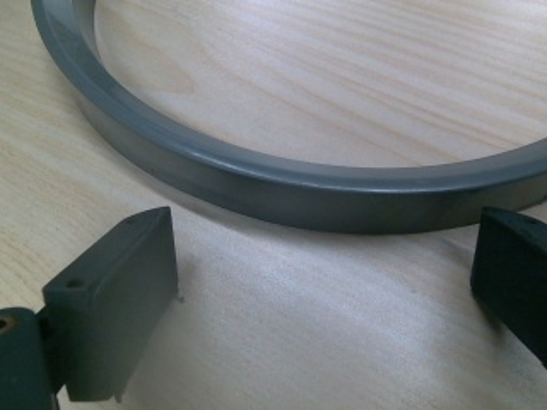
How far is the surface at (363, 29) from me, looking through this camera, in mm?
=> 152 millimetres
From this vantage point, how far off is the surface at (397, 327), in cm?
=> 9.6 centimetres
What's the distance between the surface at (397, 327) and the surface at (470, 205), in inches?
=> 1.5 inches
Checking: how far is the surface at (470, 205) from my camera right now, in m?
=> 0.098 metres
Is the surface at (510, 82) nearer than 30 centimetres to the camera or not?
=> yes
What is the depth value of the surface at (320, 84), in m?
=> 0.138 metres
